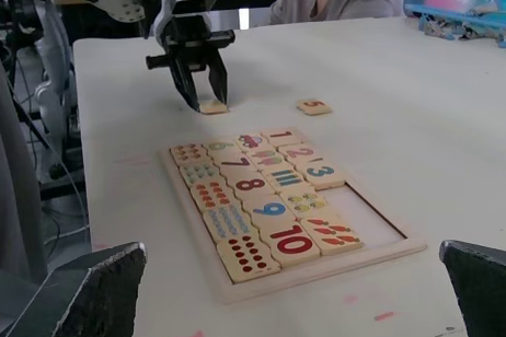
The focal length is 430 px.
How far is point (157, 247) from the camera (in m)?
0.264
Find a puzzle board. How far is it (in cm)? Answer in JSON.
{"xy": [280, 219], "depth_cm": 28.0}
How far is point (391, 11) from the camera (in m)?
0.968
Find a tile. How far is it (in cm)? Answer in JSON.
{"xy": [246, 258], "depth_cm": 24.7}
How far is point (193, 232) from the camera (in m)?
0.274
